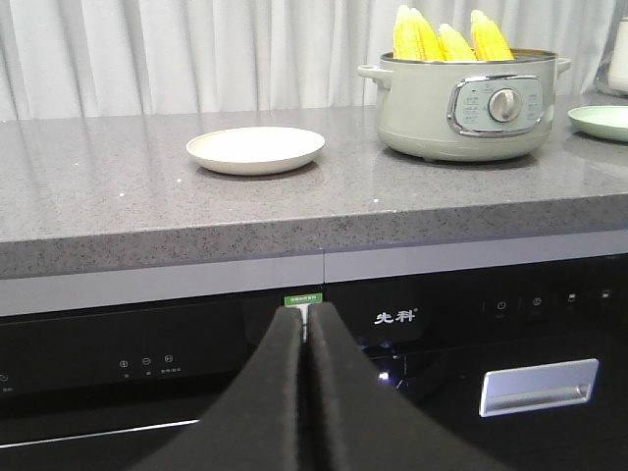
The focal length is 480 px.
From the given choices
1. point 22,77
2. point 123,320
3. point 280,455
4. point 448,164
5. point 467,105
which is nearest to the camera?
point 280,455

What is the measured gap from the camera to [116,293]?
520 millimetres

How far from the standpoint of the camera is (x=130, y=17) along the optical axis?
39.52 inches

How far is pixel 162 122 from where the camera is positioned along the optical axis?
0.992 meters

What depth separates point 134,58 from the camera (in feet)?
3.398

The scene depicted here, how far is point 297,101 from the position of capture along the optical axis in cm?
111.0

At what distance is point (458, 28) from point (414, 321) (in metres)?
0.761

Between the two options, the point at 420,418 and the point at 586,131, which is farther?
the point at 586,131

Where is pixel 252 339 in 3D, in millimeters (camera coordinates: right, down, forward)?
(-59, 144, 571)

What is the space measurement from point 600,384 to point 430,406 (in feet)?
0.817

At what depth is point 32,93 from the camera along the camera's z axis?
1.026 m

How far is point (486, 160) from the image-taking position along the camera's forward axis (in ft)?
2.120

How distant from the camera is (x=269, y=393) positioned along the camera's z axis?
7.8 cm

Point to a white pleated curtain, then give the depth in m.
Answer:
[197, 48], 1.051 m

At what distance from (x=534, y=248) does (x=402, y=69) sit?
0.280 metres

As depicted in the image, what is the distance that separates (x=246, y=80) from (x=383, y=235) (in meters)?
0.667

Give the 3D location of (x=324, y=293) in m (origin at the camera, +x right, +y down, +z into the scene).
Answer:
(0.024, 0.090, 0.564)

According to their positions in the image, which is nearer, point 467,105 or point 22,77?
point 467,105
